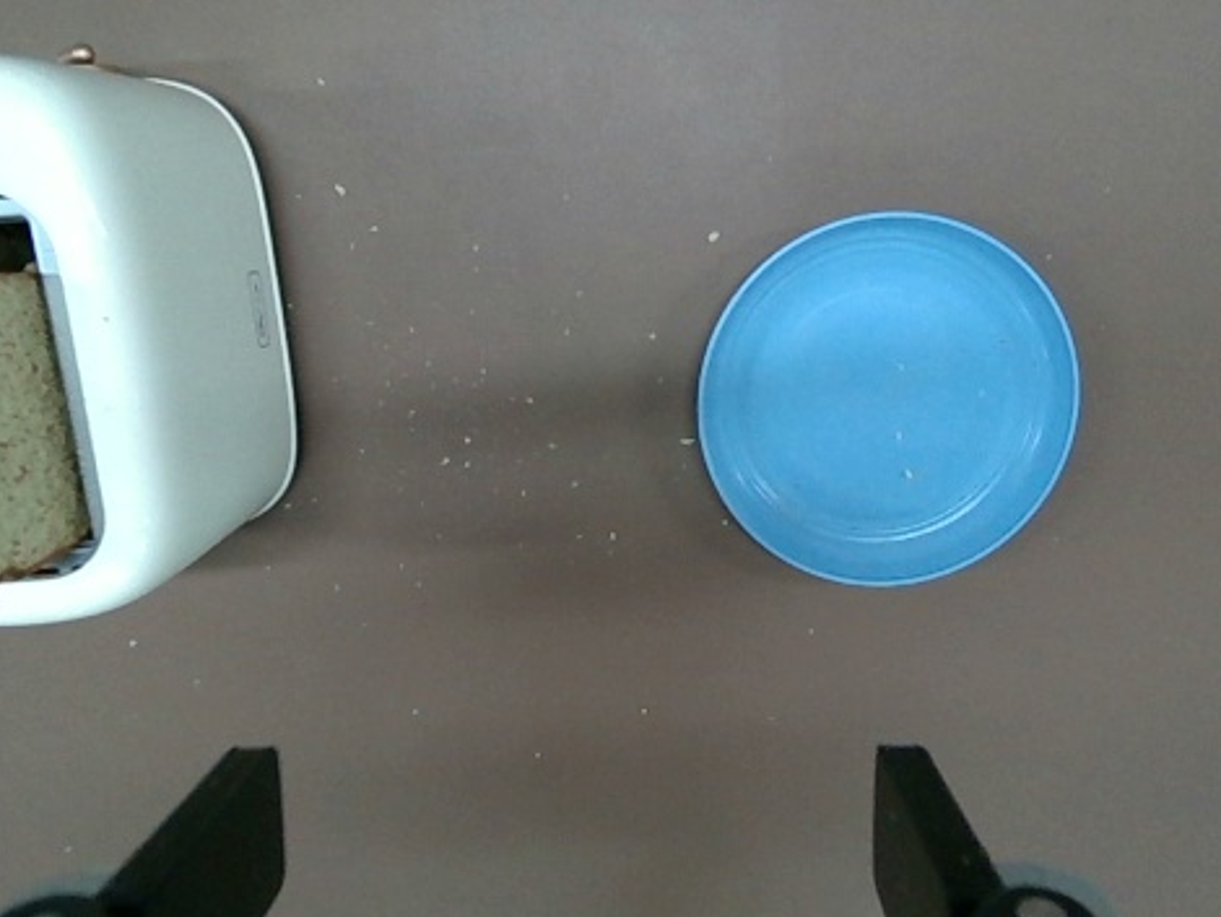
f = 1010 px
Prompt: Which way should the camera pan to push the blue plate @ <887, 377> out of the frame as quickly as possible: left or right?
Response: left

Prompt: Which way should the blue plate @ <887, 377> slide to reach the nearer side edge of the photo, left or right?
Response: right

